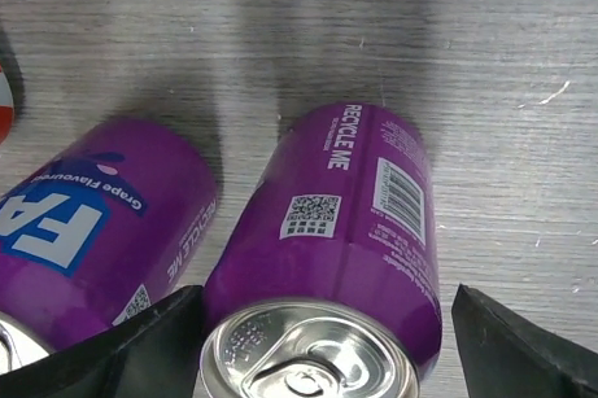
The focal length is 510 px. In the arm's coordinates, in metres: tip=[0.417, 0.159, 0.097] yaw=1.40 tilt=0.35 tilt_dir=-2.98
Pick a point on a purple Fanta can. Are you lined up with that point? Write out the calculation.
Purple Fanta can: pixel (94, 236)
Going straight down, the gripper lands at: (329, 296)
Error right in the picture ≈ -0.070 m
Error up in the picture ≈ 0.014 m
Picture right, in the arm's axes = (cos(yaw), sin(yaw)) = (cos(1.40), sin(1.40)) = (0.170, 0.985)
Picture up, in the arm's axes = (-sin(yaw), cos(yaw)) = (-0.985, 0.170)
Move = error right · picture right + error up · picture up = -0.070 · (0.170, 0.985) + 0.014 · (-0.985, 0.170) = (-0.026, -0.067) m
New position = tip + move = (0.417, 0.159) + (-0.026, -0.067) = (0.391, 0.092) m
Length of the move = √((-0.026)² + (-0.067)²) = 0.072 m
Lined up (within 0.02 m)? 0.072 ≥ 0.02, so no
